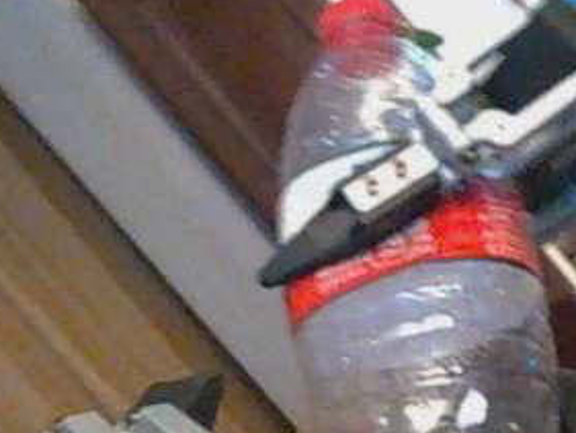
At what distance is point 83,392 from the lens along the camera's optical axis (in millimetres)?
2687

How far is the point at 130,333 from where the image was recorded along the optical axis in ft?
9.618

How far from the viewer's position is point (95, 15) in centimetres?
228.4

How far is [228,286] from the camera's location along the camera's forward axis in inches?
98.22

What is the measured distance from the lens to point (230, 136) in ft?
7.627

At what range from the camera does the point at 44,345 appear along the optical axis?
106.13 inches

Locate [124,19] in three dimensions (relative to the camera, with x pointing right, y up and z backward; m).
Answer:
(-0.460, 0.560, -2.320)

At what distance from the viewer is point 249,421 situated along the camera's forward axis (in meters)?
2.965

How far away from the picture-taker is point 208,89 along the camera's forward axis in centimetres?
236.0

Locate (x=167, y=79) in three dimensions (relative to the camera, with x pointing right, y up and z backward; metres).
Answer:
(-0.337, 0.390, -2.309)

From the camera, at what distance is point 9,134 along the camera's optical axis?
3.063 m

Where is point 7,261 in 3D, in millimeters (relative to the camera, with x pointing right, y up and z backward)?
(-935, -150, -2786)
